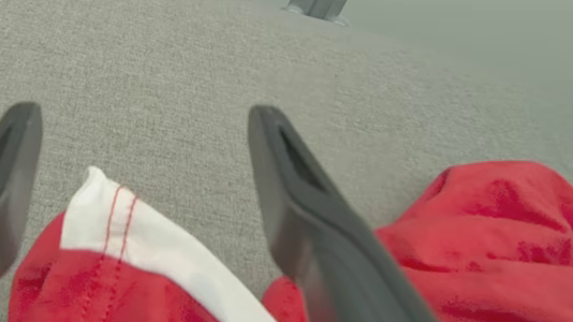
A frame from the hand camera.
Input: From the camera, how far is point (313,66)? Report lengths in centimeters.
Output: Around 35.8 centimeters
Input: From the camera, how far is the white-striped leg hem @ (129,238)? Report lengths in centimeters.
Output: Around 13.7 centimeters
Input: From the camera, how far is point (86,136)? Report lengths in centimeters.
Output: Around 22.7 centimeters
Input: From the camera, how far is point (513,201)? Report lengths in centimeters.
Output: Around 25.9 centimeters
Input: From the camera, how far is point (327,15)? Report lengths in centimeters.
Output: Around 76.3 centimeters
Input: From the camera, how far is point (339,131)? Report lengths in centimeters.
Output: Around 31.1 centimeters
